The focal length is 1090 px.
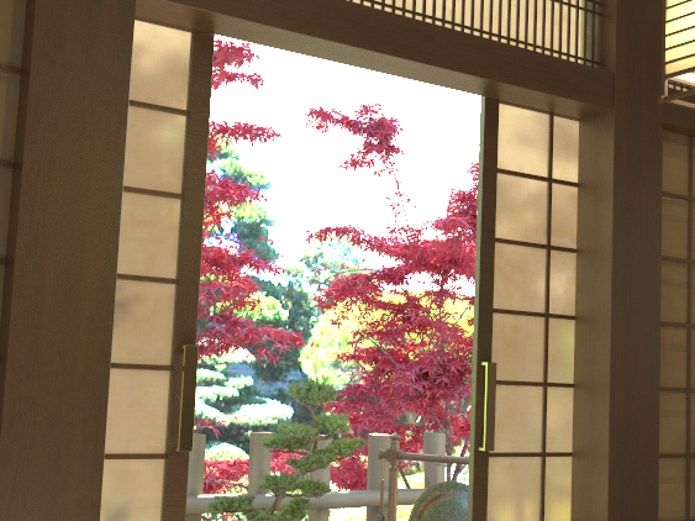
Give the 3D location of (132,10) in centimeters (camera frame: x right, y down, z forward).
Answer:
(-57, -67, 301)

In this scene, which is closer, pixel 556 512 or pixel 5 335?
pixel 5 335

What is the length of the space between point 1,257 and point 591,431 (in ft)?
6.88

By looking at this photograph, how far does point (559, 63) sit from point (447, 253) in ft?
12.6

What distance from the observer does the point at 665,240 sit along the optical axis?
4.13m

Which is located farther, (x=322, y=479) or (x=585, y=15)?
(x=322, y=479)

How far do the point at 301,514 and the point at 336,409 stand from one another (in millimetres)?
2182

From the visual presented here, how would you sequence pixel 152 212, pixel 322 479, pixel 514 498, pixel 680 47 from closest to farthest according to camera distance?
pixel 680 47 → pixel 152 212 → pixel 514 498 → pixel 322 479

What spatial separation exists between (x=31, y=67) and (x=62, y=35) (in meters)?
0.12

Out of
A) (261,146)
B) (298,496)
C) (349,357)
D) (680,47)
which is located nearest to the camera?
(680,47)

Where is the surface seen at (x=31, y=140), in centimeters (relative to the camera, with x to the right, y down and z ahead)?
(-80, -30, 284)

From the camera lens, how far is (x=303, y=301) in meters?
10.2

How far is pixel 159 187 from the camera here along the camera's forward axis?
10.6 ft

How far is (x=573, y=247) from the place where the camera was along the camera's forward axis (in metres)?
4.03

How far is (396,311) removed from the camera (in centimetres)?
850

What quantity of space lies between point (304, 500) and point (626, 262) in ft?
7.99

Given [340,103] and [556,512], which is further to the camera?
[340,103]

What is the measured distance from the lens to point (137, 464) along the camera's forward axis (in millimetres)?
3124

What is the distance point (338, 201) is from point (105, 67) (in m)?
7.48

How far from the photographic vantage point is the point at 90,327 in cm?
288

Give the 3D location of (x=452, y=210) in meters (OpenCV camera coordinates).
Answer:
(0.75, -0.36, 7.78)

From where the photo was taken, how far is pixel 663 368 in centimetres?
407

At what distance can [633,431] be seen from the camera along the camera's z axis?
3840 mm
